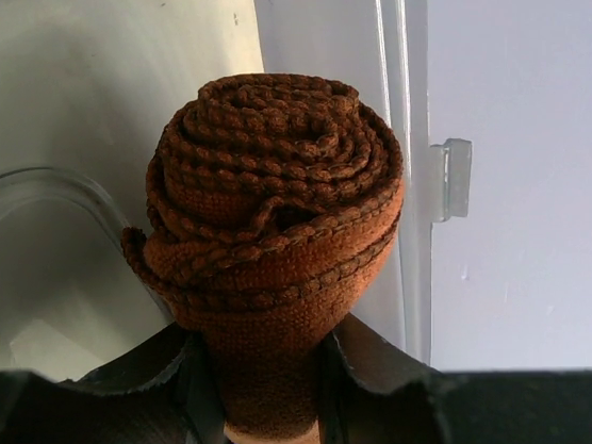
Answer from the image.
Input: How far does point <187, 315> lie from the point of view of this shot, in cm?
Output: 8.9 centimetres.
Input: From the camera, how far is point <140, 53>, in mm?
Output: 139 millimetres.
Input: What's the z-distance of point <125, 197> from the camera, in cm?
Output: 14.6 centimetres.
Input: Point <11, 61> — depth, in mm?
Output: 107 millimetres.
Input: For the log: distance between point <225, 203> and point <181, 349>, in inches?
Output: 1.3 inches.
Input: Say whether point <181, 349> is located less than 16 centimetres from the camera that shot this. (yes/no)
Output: Yes.
